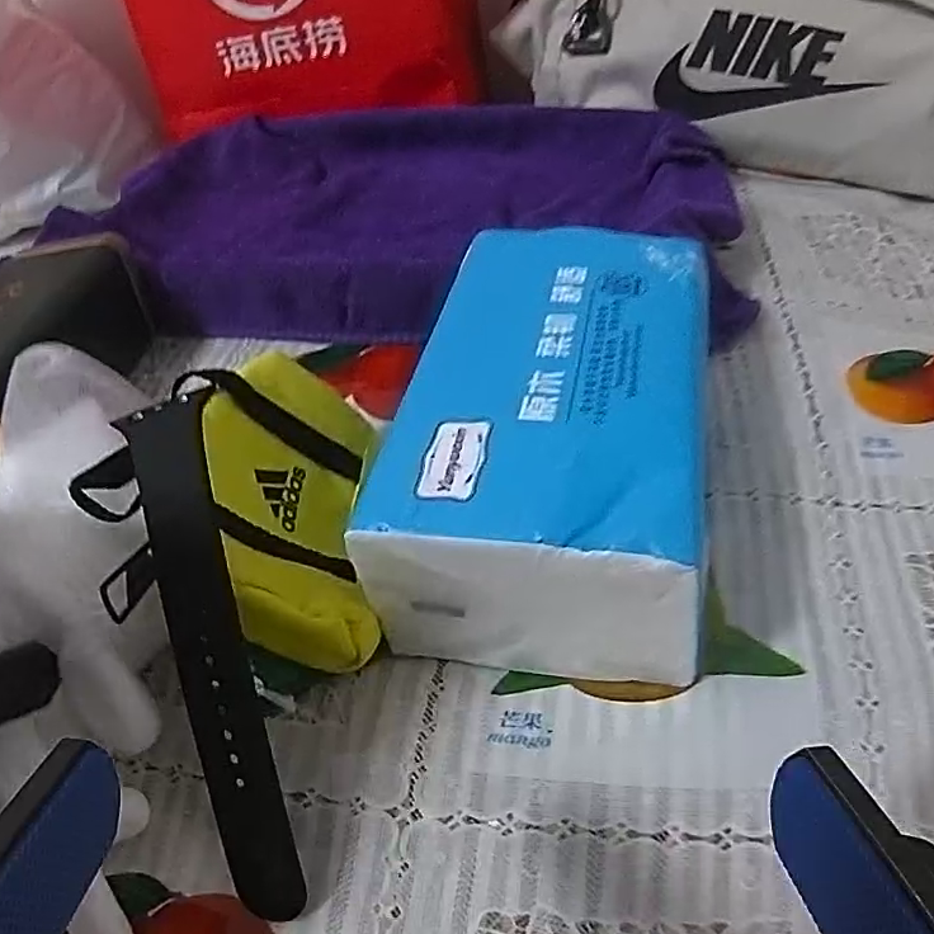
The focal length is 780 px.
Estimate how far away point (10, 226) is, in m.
0.496
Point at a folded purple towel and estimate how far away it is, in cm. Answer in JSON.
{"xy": [429, 210], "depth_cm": 41.7}
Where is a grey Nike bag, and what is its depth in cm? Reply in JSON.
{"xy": [782, 45], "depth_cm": 36.2}
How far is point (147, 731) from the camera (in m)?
0.192
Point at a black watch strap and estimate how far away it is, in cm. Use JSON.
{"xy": [213, 628], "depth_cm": 18.3}
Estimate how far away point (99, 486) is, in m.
0.210
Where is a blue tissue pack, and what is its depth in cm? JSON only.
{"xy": [553, 425], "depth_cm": 19.9}
